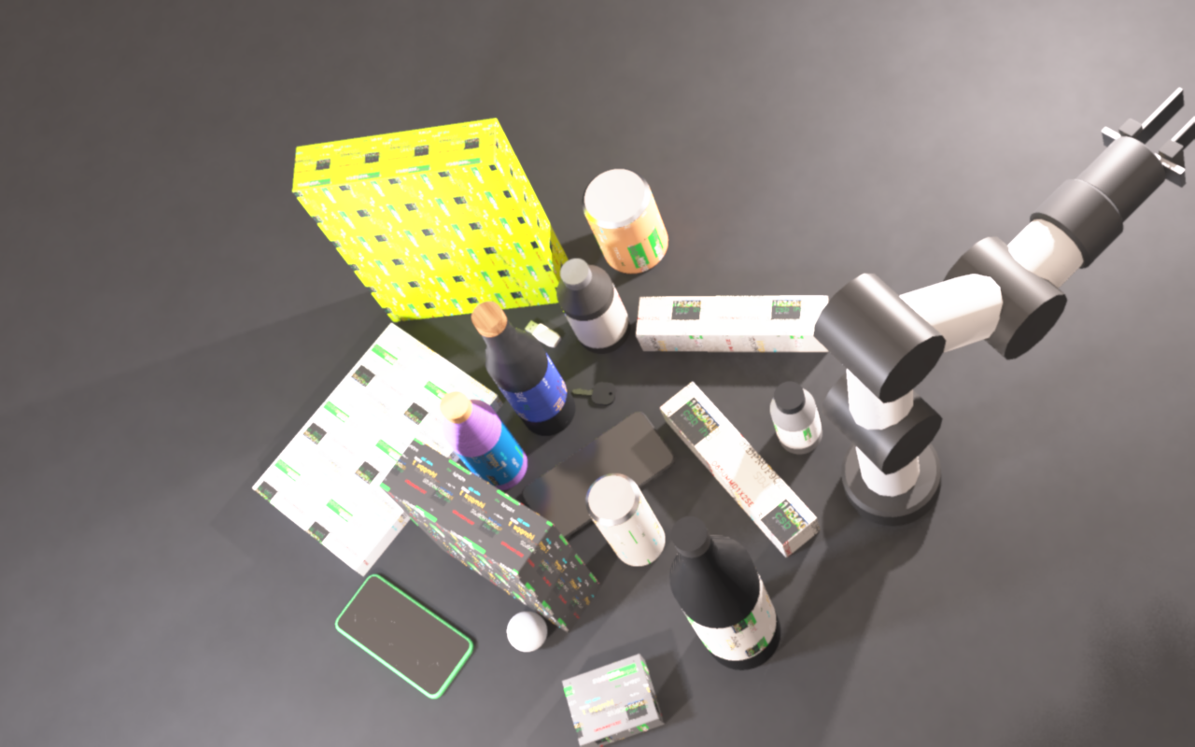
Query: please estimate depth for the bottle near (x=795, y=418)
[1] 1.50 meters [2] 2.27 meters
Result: 1
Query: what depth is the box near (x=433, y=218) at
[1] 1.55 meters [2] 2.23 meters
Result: 1
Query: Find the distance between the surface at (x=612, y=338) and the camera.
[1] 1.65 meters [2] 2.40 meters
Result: 1
